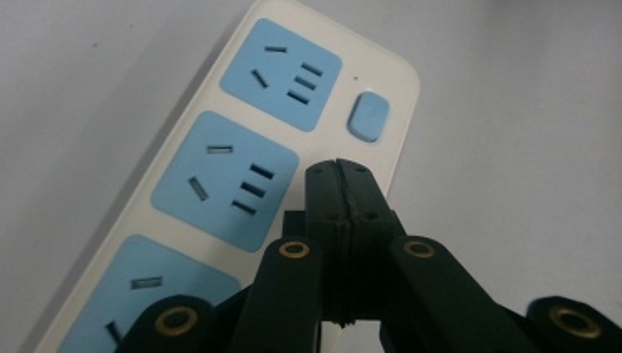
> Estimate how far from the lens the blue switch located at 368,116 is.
12.7cm or so.
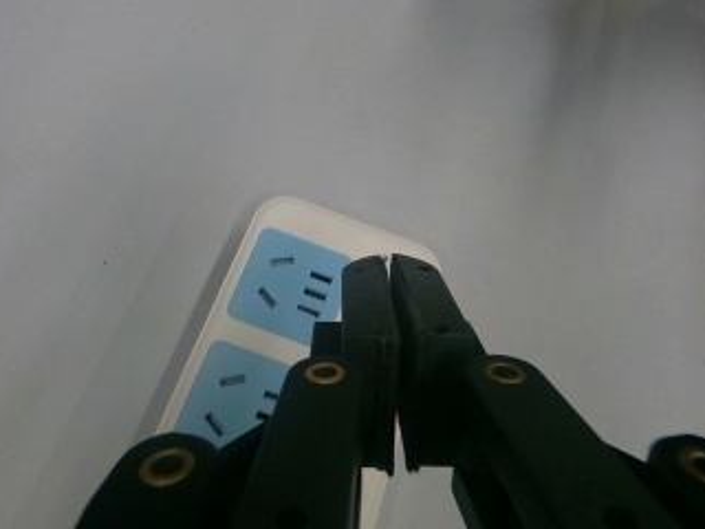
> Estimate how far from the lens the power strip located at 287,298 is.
15.9cm or so.
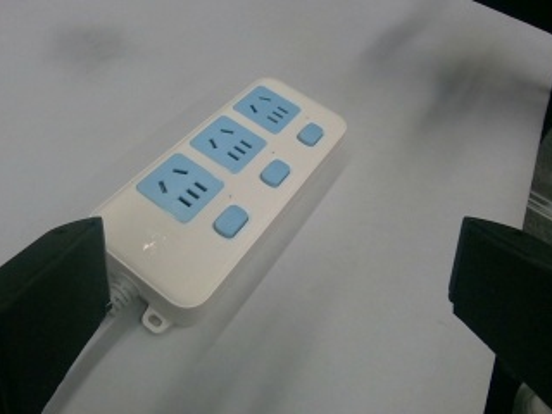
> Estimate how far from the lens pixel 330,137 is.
24.0cm or so.
